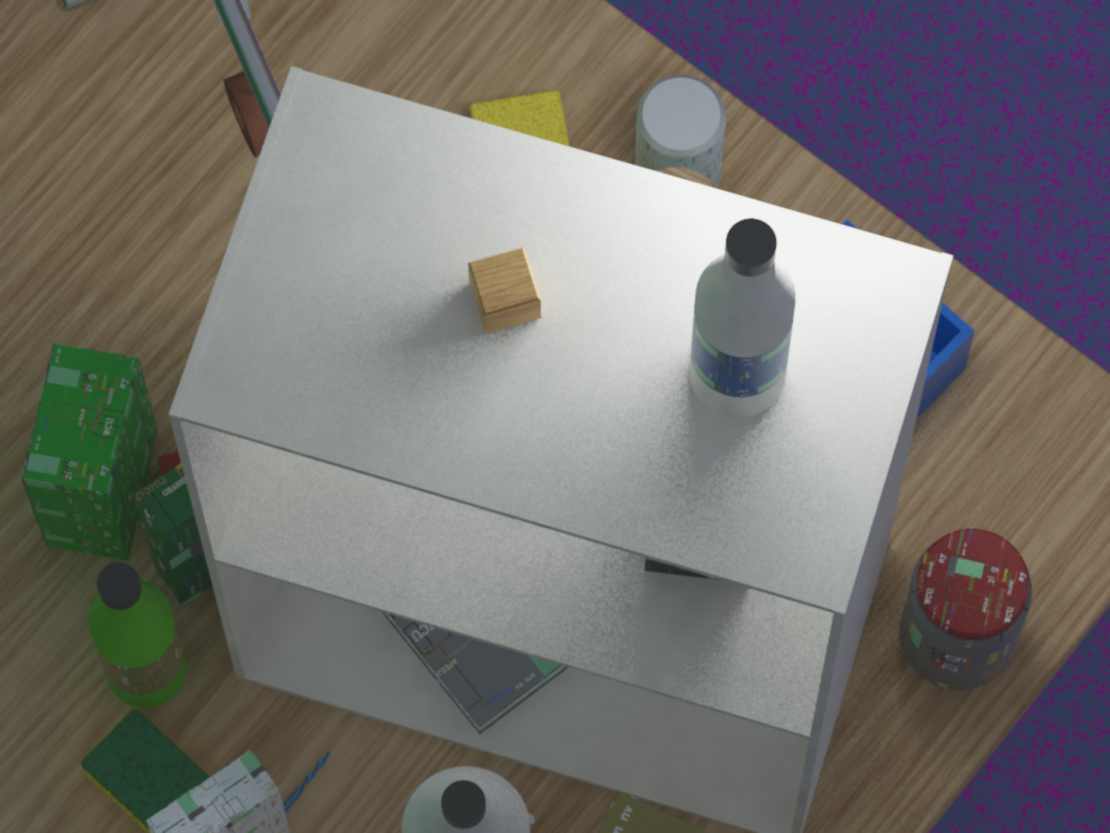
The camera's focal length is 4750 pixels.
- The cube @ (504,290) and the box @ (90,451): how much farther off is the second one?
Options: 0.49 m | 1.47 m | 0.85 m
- 0.49 m
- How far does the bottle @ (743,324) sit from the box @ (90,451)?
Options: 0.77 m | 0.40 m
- 0.77 m
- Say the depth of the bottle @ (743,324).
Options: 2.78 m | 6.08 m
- 2.78 m
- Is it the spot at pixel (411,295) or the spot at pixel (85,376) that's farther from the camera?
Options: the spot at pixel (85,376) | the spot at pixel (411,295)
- the spot at pixel (85,376)
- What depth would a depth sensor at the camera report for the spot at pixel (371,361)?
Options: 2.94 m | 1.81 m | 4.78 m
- 2.94 m
